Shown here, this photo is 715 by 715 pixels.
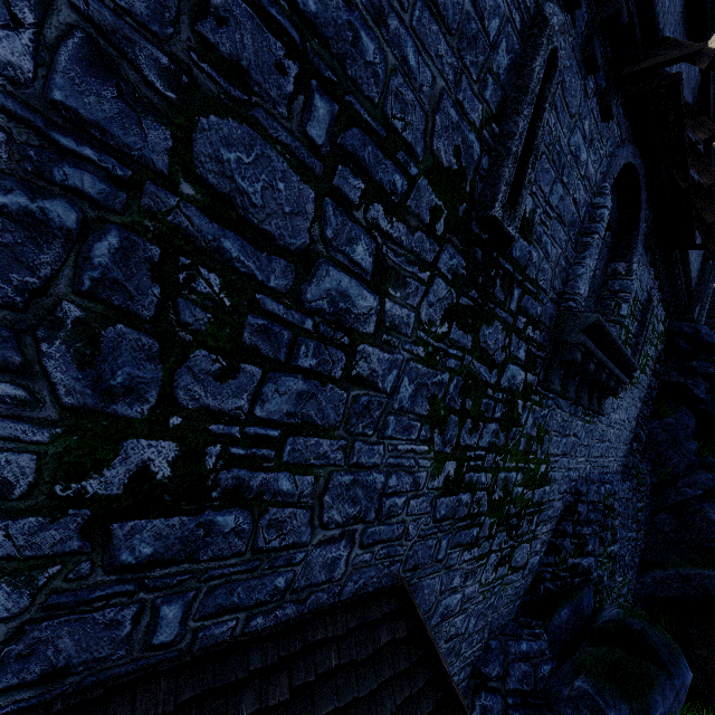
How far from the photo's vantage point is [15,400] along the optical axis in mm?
1693

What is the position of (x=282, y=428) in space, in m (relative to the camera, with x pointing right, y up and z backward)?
(-0.58, -0.54, -2.73)

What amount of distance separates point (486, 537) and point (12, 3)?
23.1 ft

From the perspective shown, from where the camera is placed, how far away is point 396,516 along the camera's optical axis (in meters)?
3.96

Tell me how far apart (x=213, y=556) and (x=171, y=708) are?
0.95m

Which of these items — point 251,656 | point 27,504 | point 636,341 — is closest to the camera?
point 27,504

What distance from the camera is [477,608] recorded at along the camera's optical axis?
19.8 ft

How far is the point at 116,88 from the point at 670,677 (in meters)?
12.0

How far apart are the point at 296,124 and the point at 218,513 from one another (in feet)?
8.86

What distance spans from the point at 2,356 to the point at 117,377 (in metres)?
0.46

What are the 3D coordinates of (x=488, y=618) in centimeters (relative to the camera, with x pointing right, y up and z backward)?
(239, -474, -650)

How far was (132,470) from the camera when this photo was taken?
2.09 metres

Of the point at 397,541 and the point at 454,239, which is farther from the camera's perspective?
the point at 397,541

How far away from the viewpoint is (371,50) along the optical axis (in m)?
2.65

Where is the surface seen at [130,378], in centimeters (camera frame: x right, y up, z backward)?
(-127, -12, -200)

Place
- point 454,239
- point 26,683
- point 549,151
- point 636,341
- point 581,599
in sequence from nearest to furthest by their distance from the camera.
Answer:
point 26,683, point 454,239, point 549,151, point 581,599, point 636,341

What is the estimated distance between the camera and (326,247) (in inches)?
106

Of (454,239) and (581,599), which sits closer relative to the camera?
(454,239)

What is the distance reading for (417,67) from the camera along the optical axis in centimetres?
298

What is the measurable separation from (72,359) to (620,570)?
16541 millimetres

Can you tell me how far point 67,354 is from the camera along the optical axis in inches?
70.6

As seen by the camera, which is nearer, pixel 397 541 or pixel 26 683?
pixel 26 683

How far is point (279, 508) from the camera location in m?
2.86
